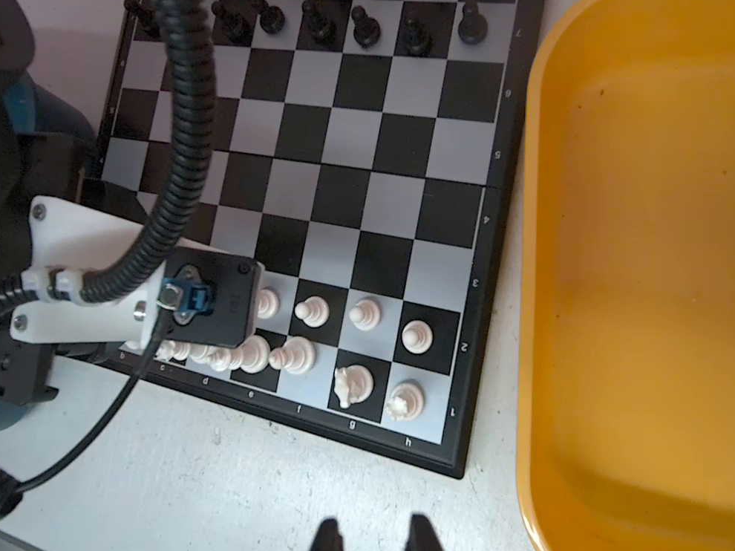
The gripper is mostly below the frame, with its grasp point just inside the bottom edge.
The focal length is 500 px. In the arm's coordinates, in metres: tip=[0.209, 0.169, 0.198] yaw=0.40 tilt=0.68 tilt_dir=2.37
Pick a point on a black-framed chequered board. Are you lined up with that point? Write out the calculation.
Black-framed chequered board: pixel (367, 142)
Going straight down, the gripper lands at: (462, 416)
Gap right in the image: about -0.050 m
Gap up in the image: about 0.142 m
Image right, in the arm's axes = (cos(yaw), sin(yaw)) = (cos(0.40), sin(0.40)) = (0.921, 0.389)
Image up, in the arm's axes = (-sin(yaw), cos(yaw)) = (-0.389, 0.921)
Move = gap right * image right + gap up * image up = -0.050 * (0.921, 0.389) + 0.142 * (-0.389, 0.921) = (-0.101, 0.111) m
Goal = tip + move = (0.209, 0.169) + (-0.101, 0.111) = (0.108, 0.280) m
Length of the move = sqrt((-0.101)^2 + 0.111^2) = 0.150 m
Lined up (within 0.02 m)? 0.150 >= 0.02, so no
